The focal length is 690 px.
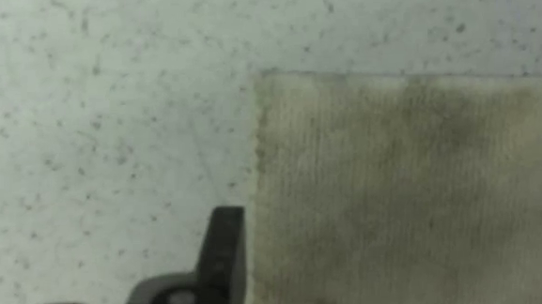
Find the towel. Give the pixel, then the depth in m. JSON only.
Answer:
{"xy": [441, 167], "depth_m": 0.210}

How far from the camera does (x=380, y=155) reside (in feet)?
0.682

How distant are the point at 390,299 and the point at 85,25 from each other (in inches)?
4.92

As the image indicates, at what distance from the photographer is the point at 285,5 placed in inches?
7.67

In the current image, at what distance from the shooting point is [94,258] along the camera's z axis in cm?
21.0

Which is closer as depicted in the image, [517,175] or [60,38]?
[60,38]

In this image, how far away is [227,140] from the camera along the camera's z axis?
0.204 meters

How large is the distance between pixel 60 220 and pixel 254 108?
66mm

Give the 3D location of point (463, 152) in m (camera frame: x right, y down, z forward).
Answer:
(0.059, 0.000, 0.210)

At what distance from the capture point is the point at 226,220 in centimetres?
14.6

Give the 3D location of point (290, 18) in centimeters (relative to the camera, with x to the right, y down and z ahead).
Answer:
(0.6, -3.8, 19.6)

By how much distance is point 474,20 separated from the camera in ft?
0.658

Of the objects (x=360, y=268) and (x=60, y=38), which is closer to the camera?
(x=60, y=38)

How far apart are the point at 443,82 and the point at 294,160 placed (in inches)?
1.98

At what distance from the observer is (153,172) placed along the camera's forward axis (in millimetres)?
205

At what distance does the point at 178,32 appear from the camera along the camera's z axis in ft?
0.638
